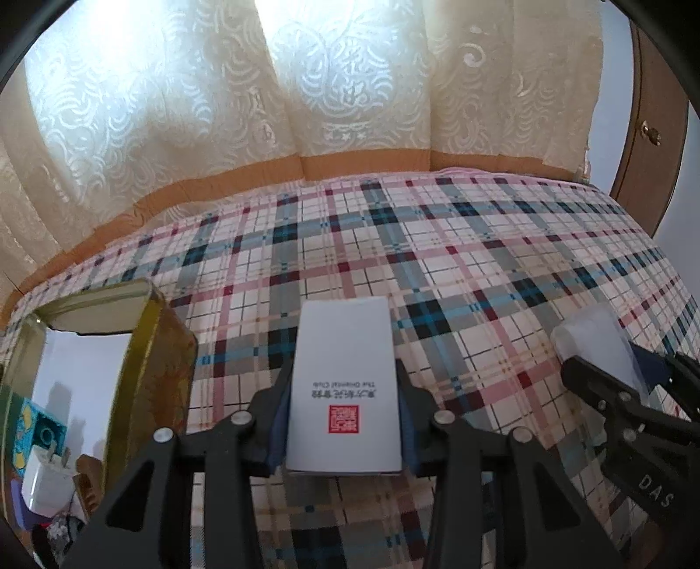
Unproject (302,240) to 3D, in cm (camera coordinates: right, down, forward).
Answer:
(-3.2, -4.7, 20.7)

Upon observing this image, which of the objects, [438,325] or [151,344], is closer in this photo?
[151,344]

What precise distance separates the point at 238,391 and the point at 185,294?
9.7 cm

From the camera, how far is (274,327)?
0.15m

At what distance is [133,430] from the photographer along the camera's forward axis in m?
0.07

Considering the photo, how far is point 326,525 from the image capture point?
0.08 meters

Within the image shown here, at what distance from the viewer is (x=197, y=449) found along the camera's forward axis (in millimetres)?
64

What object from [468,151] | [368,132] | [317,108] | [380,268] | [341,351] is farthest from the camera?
[468,151]

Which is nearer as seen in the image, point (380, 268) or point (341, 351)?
point (341, 351)

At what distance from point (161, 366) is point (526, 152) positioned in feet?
1.45

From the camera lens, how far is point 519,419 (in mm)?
105

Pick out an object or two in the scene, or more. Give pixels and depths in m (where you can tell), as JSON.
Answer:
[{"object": "wooden door", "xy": [647, 131]}, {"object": "white box", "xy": [344, 385], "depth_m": 0.096}, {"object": "open gold tin", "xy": [148, 376], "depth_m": 0.093}, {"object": "plaid bedcover", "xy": [481, 262], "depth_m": 0.179}, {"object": "teal box", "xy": [37, 433]}, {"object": "white charger", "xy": [44, 486]}]

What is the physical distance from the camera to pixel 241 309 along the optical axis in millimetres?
166

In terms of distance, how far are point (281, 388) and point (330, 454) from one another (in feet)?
0.10

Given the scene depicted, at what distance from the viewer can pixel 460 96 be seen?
208mm

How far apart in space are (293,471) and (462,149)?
342mm

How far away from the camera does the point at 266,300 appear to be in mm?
169

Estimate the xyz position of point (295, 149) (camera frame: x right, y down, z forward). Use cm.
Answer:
(-4.8, -15.5, 24.3)
